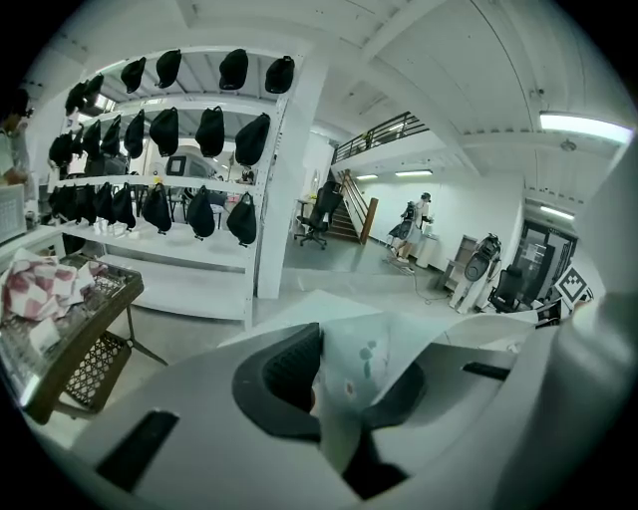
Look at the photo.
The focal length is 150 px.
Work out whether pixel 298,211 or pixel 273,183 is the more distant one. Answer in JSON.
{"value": "pixel 298,211"}
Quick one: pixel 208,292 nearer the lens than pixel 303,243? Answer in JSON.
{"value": true}
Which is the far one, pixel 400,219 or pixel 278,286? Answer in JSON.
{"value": "pixel 400,219"}
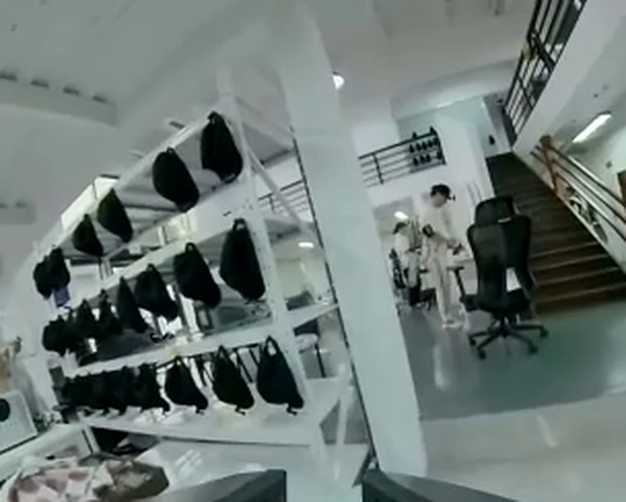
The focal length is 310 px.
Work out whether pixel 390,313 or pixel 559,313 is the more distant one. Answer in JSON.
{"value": "pixel 559,313"}
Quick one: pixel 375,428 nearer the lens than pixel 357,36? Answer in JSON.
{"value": true}
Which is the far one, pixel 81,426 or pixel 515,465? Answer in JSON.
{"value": "pixel 81,426"}
